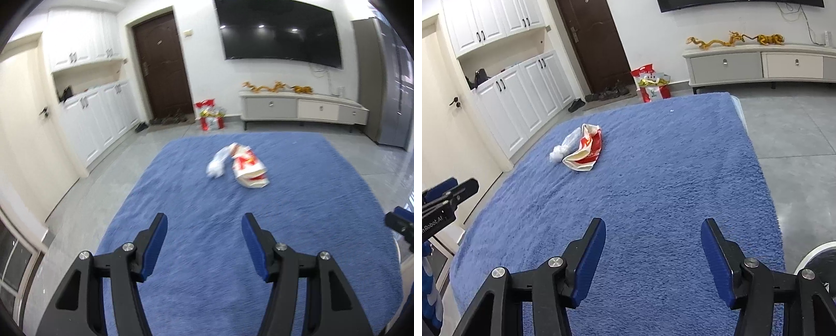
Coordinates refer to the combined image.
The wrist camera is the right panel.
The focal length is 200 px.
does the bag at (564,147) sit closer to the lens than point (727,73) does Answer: yes
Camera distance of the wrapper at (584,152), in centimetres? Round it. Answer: 36 cm
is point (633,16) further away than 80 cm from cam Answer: yes
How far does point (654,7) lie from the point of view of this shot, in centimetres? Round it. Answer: 140 cm
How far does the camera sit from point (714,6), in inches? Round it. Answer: 48 in
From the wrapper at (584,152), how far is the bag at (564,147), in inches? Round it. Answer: 4 in
